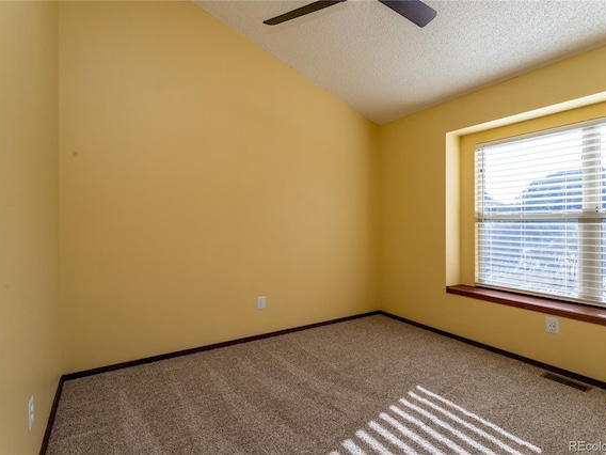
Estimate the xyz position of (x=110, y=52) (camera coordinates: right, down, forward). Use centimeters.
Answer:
(-153, -138, 248)

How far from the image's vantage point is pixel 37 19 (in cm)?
168

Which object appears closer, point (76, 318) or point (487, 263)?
point (76, 318)

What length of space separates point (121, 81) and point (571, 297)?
4081mm

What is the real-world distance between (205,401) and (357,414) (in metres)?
0.98

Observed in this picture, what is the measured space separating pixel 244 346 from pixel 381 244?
2158 millimetres

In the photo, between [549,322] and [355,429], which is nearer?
[355,429]

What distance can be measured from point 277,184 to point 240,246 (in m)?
0.77

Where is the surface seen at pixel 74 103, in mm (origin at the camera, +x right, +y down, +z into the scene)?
(-1717, -931, 2339)

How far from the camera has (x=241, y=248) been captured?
3097mm

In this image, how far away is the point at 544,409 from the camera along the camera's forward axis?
2.00m

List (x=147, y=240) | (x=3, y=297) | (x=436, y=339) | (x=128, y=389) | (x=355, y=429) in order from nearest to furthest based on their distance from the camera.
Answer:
(x=3, y=297)
(x=355, y=429)
(x=128, y=389)
(x=147, y=240)
(x=436, y=339)

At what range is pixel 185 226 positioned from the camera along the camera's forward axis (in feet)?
9.15

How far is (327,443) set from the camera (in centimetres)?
167

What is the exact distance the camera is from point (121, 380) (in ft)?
7.54

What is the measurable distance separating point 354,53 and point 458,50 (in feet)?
2.85

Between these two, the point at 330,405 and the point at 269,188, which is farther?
the point at 269,188

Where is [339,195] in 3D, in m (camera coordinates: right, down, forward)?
(0.44, -0.38, 3.82)

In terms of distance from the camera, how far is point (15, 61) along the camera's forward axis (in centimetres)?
128

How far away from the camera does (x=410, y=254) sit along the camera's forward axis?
3740 mm

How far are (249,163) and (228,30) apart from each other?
1292mm

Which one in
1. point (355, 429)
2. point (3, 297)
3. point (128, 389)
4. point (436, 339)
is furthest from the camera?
point (436, 339)

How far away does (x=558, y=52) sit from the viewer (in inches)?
94.2
